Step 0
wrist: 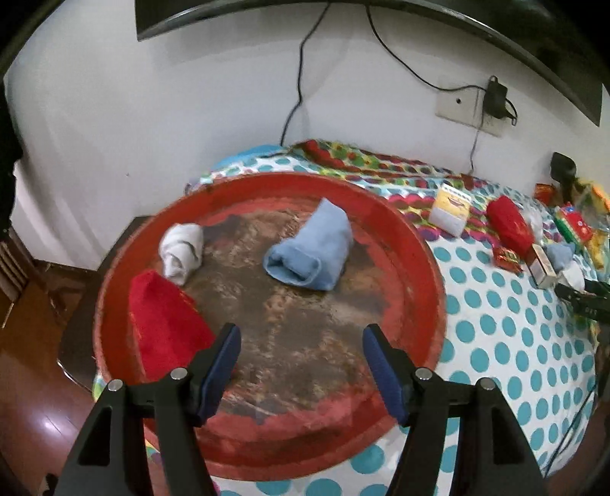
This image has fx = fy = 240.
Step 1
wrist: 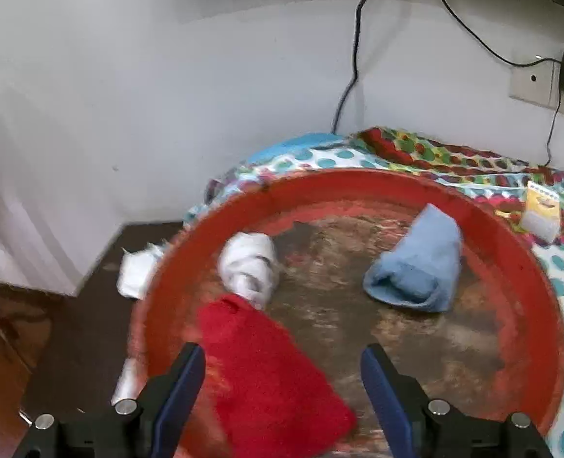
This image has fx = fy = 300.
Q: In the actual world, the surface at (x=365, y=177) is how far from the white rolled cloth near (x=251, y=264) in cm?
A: roughly 17.0 cm
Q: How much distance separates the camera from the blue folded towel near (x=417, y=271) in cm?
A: roughly 20.0 cm
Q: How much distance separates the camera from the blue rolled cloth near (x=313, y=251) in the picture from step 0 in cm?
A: roughly 20.2 cm
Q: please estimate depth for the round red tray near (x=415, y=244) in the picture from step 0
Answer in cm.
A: roughly 20.6 cm
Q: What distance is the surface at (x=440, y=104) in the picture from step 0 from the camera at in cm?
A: roughly 29.8 cm
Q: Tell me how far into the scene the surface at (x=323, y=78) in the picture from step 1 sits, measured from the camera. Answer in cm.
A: roughly 40.2 cm
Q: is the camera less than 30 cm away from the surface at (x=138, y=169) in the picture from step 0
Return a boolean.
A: false
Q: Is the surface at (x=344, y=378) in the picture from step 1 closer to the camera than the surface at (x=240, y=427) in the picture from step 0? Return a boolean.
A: false
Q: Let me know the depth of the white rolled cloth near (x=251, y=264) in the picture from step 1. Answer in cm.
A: roughly 21.8 cm
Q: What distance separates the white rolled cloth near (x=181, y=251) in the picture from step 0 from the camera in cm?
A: roughly 20.5 cm
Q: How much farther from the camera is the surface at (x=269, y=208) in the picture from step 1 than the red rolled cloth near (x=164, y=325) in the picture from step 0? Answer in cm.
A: 17.3 cm
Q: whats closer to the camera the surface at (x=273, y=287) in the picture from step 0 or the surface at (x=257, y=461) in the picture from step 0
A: the surface at (x=257, y=461) in the picture from step 0
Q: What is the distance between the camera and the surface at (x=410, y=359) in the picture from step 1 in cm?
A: roughly 17.8 cm
